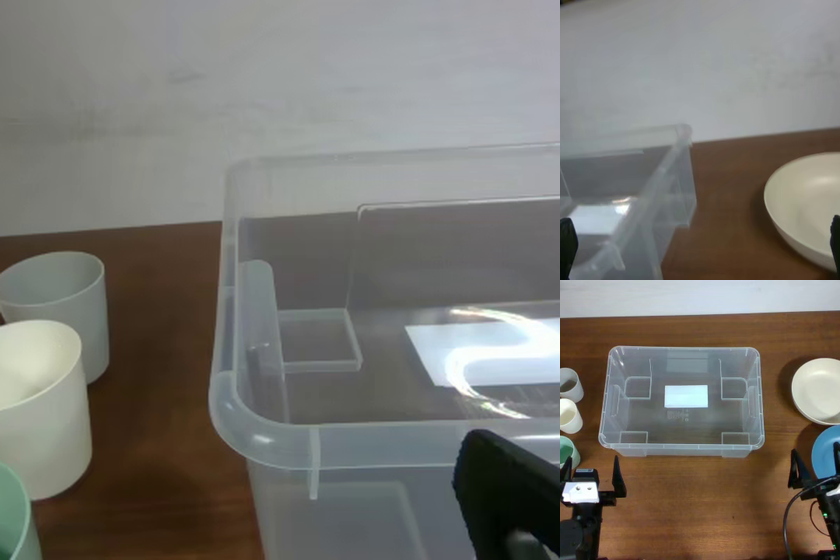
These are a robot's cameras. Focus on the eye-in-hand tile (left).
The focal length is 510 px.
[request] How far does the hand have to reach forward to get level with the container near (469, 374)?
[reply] ~8.6 inches
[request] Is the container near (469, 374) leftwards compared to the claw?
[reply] no
